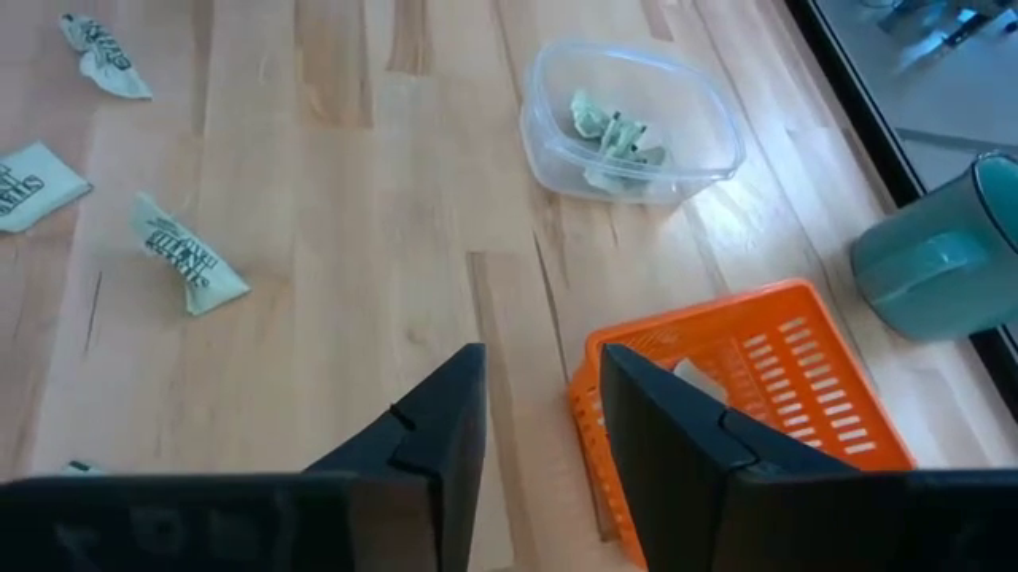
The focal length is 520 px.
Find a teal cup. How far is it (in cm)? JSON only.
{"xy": [934, 259], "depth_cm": 31.0}
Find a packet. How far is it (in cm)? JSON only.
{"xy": [213, 285], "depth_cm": 22.5}
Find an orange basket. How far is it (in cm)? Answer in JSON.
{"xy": [757, 339], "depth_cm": 30.4}
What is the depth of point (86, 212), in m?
0.228
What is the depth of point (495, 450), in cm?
24.4
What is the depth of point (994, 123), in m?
2.621
